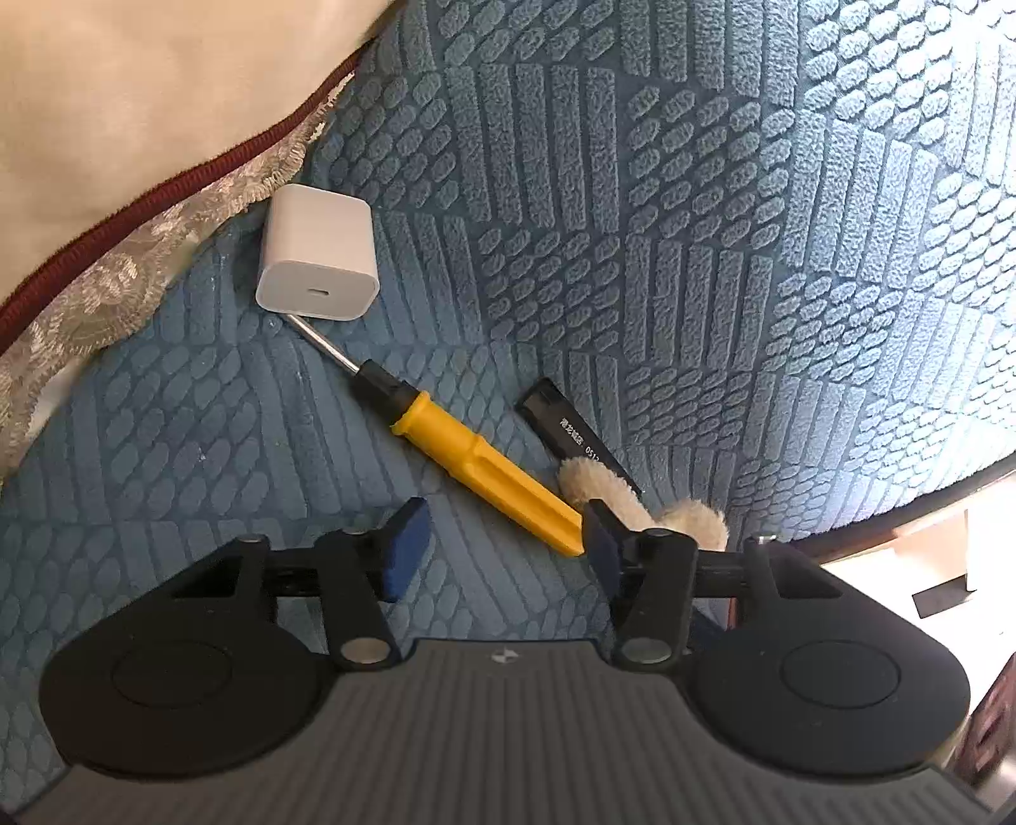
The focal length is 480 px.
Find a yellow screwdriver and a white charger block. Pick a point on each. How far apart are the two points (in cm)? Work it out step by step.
Yellow screwdriver: at (407, 410), depth ~ 17.1 cm
White charger block: at (319, 264), depth ~ 15.4 cm
Difference across the image ~ 6.0 cm
Depth difference = 17.1 - 15.4 = 1.7 cm
Straight-line distance = sqrt(difference across the image**2 + depth difference**2) = sqrt(6.0**2 + 1.7**2) = 6.2 cm
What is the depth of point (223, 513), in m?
0.131
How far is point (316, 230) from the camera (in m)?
0.158
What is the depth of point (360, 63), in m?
0.139
